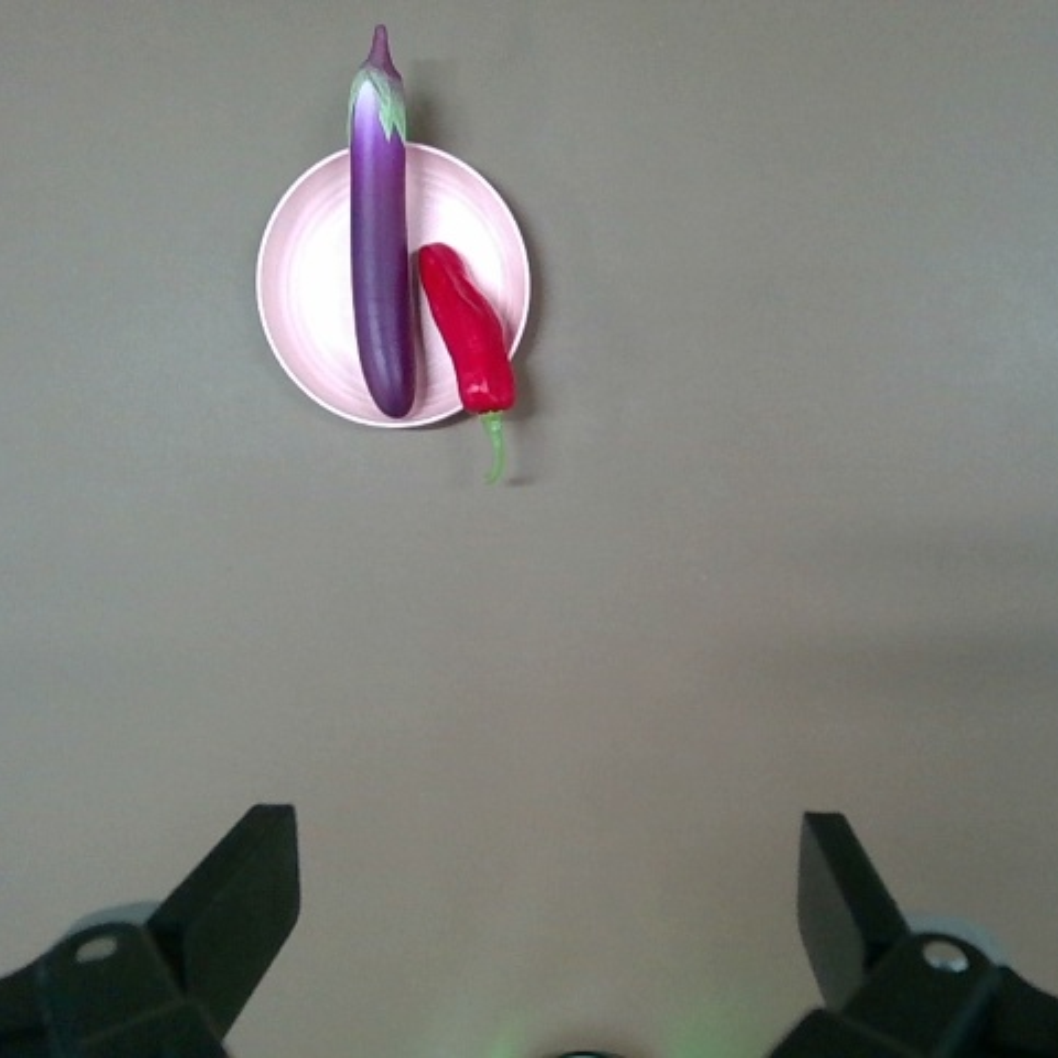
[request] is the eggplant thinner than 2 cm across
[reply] no
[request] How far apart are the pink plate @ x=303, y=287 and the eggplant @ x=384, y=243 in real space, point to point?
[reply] ~9.4 cm
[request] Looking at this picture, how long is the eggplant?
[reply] 23.7 cm end to end.
